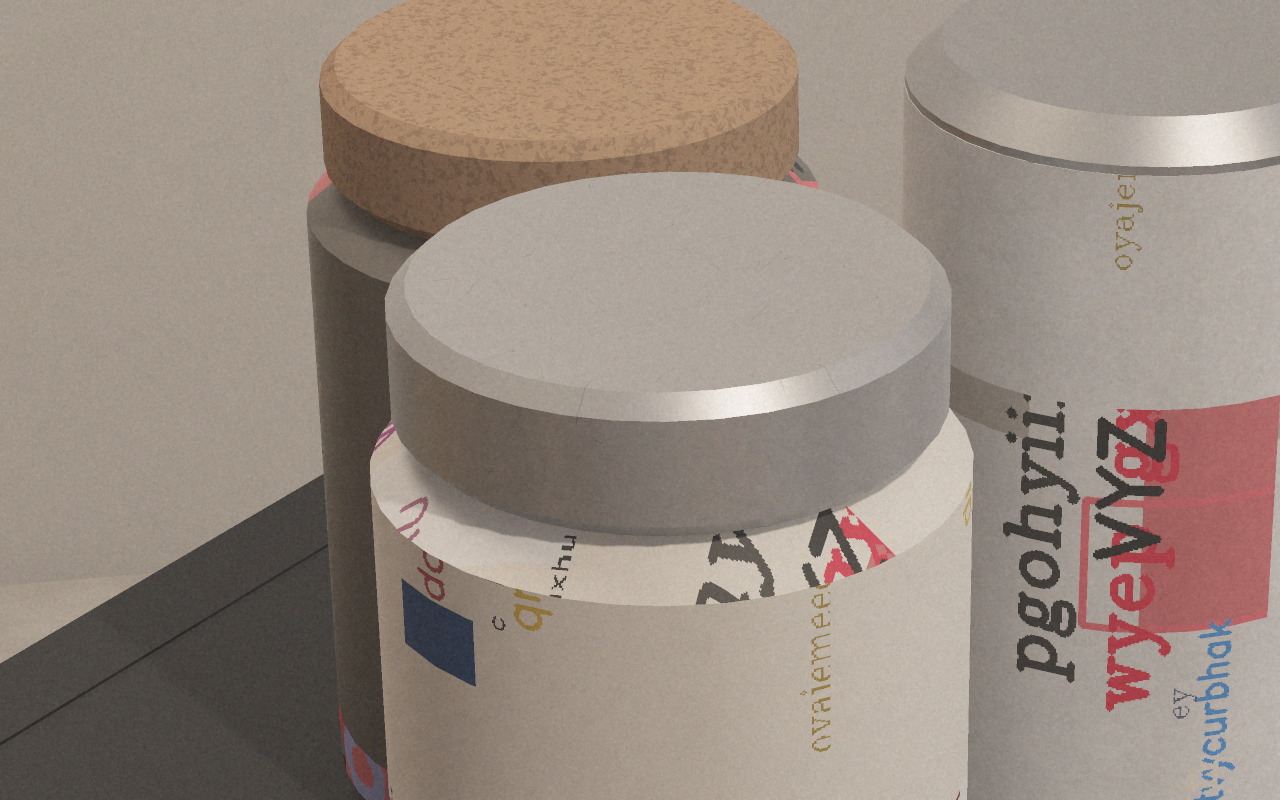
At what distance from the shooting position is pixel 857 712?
373 mm

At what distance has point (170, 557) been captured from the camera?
294.9 cm

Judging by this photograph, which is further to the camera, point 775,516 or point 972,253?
point 972,253

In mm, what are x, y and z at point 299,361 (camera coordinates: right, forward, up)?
(-254, 2891, 29)

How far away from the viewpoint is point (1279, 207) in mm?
406

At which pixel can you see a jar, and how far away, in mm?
[673, 501], 359 mm

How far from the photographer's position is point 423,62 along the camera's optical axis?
0.494 m

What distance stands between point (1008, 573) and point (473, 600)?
0.083 m

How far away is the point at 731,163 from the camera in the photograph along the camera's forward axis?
47.9 cm

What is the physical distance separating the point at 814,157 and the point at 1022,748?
2.450m

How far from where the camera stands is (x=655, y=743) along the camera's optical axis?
1.207ft

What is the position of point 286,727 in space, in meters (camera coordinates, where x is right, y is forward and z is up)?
(-0.051, 0.556, -0.047)

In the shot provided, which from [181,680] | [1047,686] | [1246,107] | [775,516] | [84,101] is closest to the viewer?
[775,516]

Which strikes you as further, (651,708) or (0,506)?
(0,506)

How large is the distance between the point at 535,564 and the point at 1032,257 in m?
0.075

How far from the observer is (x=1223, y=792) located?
0.437 meters

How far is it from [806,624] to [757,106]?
0.130 meters

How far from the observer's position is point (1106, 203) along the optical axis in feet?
1.327
